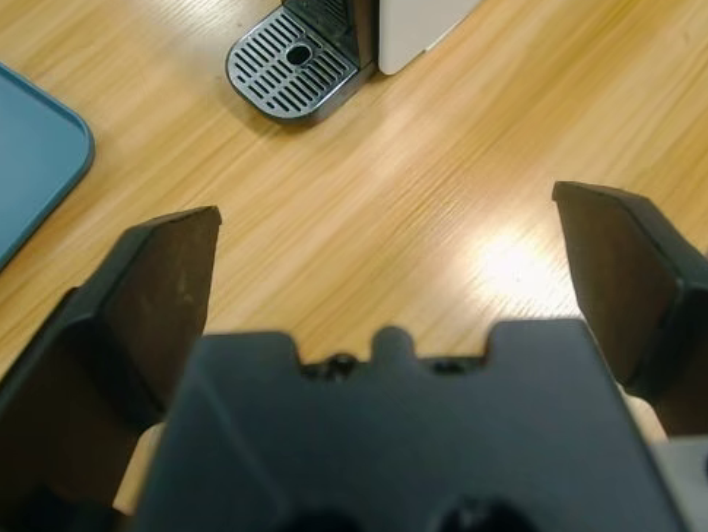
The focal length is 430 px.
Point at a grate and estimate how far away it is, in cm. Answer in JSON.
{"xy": [288, 72], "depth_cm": 32.2}
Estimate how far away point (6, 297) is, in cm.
29.6
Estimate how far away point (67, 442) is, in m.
0.07
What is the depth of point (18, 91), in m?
0.33
